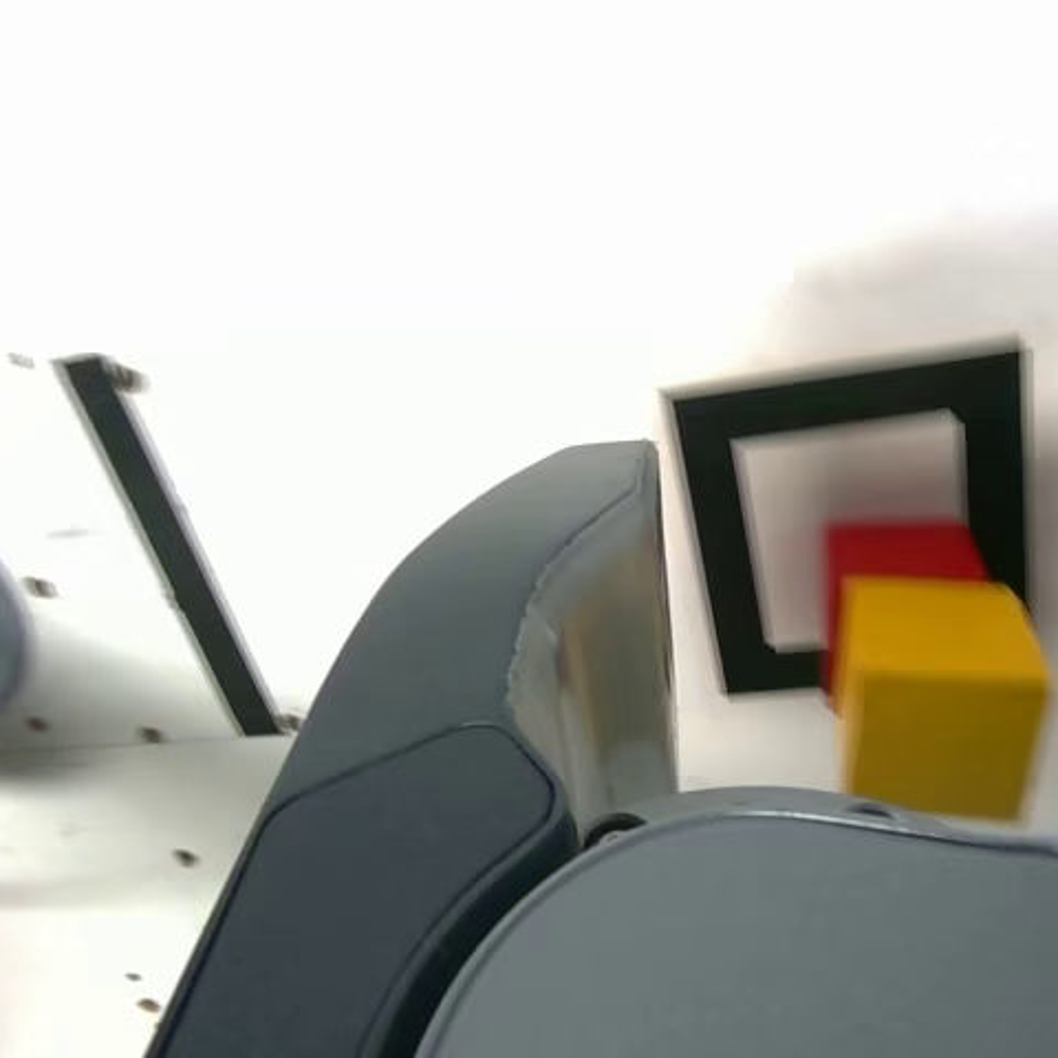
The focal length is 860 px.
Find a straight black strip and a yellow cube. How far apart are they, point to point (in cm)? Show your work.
Straight black strip: pixel (120, 441), depth ≈ 28.1 cm
Yellow cube: pixel (944, 673), depth ≈ 18.8 cm
Offset across the image ≈ 24.6 cm
Depth offset = 28.1 - 18.8 = 9.3 cm
Straight-line distance = sqrt(offset across the image^2 + depth offset^2) = sqrt(24.6^2 + 9.3^2) = 26.3 cm
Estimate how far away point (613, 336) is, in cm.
24.2
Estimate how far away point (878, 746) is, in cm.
19.7
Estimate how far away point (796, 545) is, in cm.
26.1
